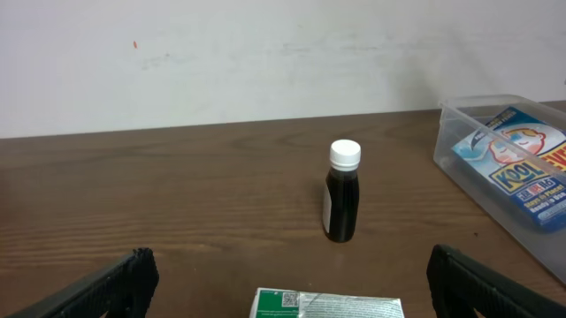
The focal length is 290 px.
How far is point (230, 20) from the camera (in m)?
0.511
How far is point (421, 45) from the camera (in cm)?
57.0
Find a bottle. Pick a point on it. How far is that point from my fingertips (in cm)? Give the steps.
Where the fingertips would meet: at (282, 261), depth ≈ 9.5 cm
Bottle: at (342, 186), depth ≈ 28.9 cm
Forward = object depth - fingertip depth = 28.9 - 9.5 = 19.4 cm
Right of the fingertips ≈ 5.9 cm
Down from the fingertips ≈ -0.6 cm
Total distance = √(forward² + right² + down²) = √(19.4² + 5.9² + (-0.6)²) = 20.3 cm
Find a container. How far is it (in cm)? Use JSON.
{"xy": [543, 247], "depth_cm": 28.1}
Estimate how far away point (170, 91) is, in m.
0.564
